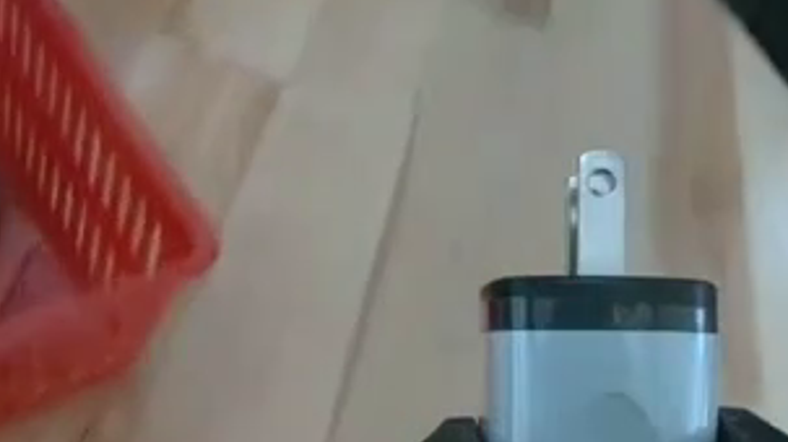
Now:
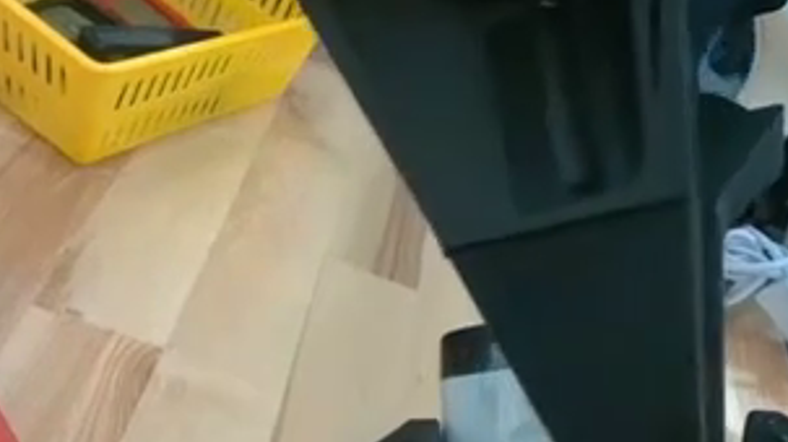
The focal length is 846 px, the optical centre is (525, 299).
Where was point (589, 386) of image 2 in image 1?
moved
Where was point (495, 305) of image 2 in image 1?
moved
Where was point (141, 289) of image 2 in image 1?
[261, 22]
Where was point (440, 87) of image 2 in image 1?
out of view
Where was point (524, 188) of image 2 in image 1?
moved
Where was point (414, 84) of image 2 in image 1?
moved
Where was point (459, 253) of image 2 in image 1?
moved
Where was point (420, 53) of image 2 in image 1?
out of view
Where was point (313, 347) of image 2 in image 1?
[439, 84]
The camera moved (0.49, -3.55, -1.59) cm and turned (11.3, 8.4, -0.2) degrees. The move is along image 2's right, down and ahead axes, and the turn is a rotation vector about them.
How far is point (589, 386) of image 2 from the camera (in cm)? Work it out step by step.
Same point in image 1: it moved, so can't triangulate
Depth ≈ 9.5 cm
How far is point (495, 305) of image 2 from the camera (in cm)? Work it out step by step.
Same point in image 1: it moved, so can't triangulate
Depth ≈ 9.7 cm
